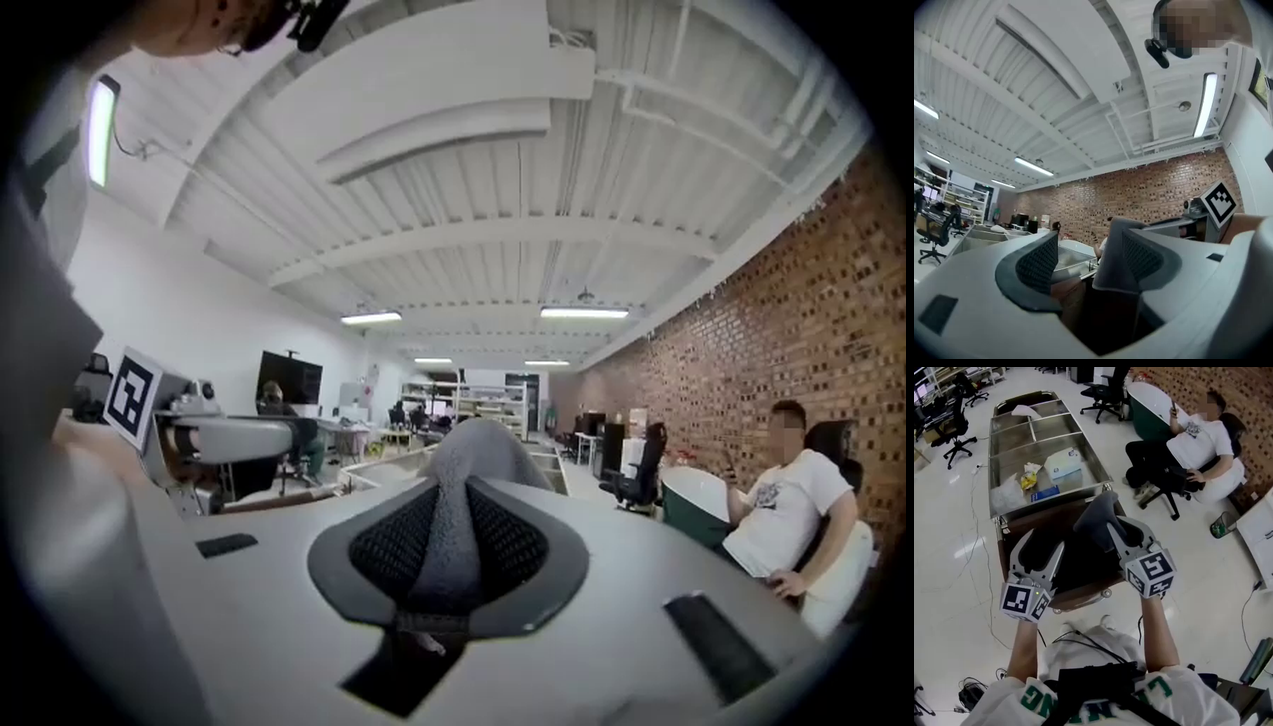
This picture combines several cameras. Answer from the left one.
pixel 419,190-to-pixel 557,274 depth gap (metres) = 1.0
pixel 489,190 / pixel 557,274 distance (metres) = 1.5
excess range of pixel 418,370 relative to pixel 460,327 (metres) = 1.1
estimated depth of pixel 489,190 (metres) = 1.5
